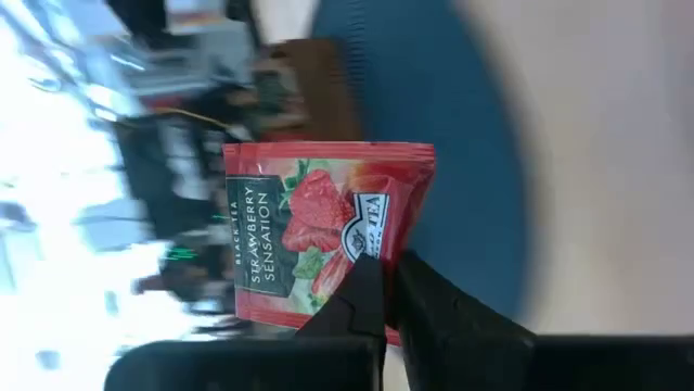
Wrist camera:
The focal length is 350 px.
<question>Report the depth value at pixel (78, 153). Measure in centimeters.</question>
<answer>~237.6 centimeters</answer>
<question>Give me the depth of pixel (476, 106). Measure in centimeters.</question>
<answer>~19.7 centimeters</answer>
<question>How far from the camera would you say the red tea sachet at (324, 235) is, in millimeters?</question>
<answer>~116 millimeters</answer>
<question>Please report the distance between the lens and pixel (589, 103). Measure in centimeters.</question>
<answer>~14.3 centimeters</answer>
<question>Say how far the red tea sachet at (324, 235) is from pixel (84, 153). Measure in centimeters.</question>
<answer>~292.0 centimeters</answer>
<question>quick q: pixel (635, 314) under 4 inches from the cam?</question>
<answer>no</answer>
